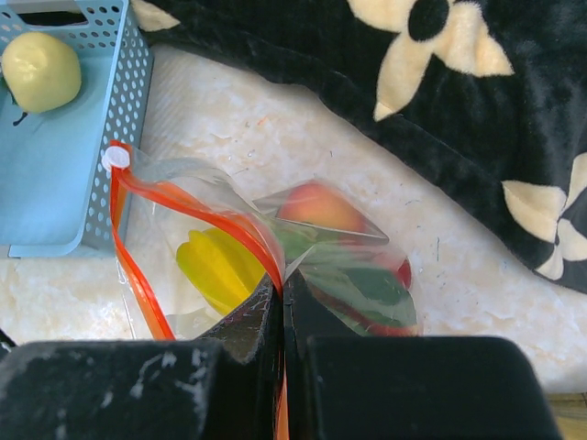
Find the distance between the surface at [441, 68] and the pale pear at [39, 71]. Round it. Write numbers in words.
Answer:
forty-two centimetres
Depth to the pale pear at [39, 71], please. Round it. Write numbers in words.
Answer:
thirty-nine centimetres
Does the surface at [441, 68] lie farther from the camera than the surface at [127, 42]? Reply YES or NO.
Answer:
NO
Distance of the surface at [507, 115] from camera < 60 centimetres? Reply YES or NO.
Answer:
YES
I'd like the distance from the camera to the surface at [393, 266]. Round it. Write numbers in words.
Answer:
thirty-four centimetres
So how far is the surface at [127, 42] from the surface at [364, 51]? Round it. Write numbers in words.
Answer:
twenty-six centimetres
